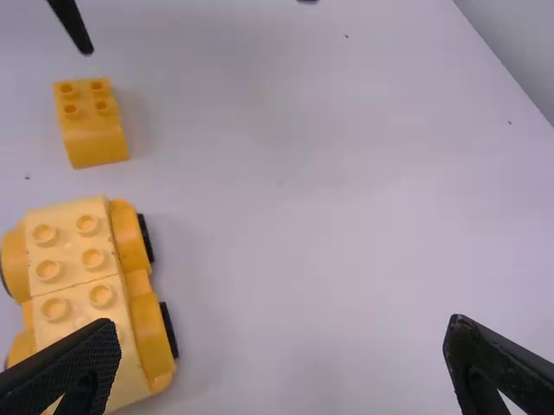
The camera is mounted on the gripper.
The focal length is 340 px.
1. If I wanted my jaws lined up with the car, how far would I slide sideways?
Left: 0.076 m
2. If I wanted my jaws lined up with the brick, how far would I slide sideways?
Left: 0.106 m
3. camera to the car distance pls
0.133 m
